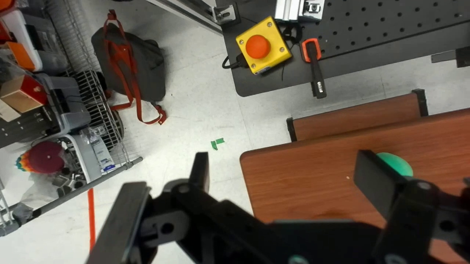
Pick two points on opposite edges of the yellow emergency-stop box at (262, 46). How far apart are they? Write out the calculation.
Physical span ~ 8.0 cm
Edge pixels: (252, 26), (273, 66)
Span in the image = sqrt((273 - 252)**2 + (66 - 26)**2) = 45 px
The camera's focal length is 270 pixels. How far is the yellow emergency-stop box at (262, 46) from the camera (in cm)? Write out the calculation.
Distance = focal length * physical span / span in the image = 270 * 8.0 / 45 = 48.0 cm
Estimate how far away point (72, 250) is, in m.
1.886
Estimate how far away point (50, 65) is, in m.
1.273
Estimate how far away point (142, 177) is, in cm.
157.5
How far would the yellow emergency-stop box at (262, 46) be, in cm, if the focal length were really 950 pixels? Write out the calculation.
Distance = focal length * physical span / span in the image = 950 * 8.0 / 45 = 168.9 cm
